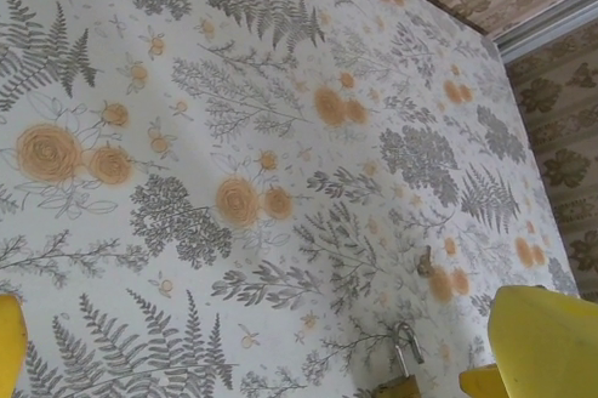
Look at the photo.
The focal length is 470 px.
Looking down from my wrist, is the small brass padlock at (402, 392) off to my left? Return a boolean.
false
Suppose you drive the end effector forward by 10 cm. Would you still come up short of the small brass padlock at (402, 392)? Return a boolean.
true
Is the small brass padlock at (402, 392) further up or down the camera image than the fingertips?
down
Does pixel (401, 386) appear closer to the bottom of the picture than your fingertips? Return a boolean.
true
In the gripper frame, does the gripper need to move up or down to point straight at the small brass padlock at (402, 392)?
down
